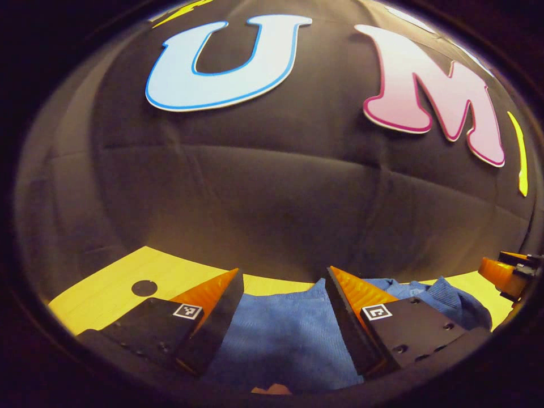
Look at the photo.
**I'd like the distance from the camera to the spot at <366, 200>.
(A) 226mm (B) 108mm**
(A)

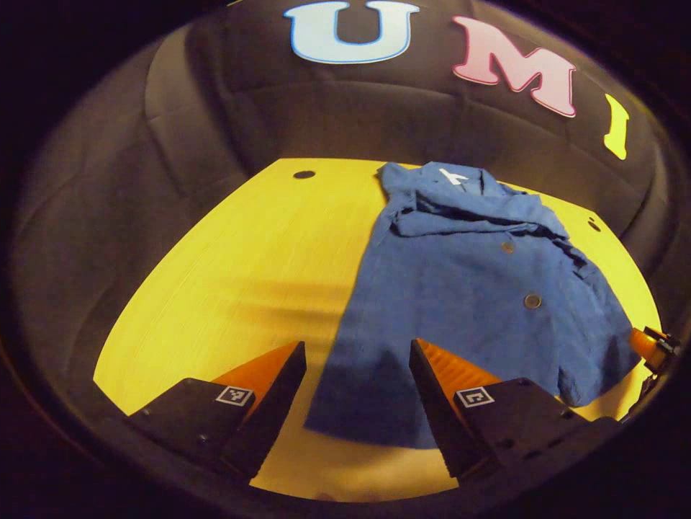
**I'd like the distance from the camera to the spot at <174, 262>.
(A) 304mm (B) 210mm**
(A)

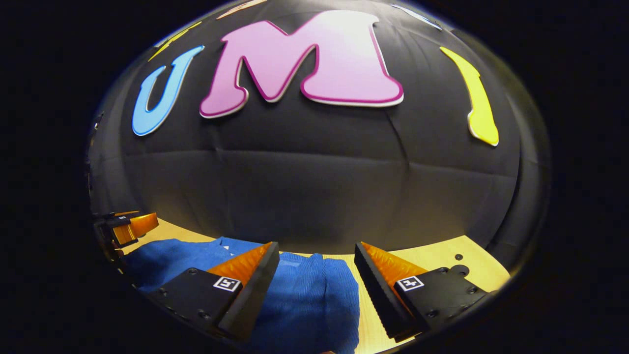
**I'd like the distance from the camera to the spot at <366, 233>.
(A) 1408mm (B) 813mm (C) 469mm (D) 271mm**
(D)

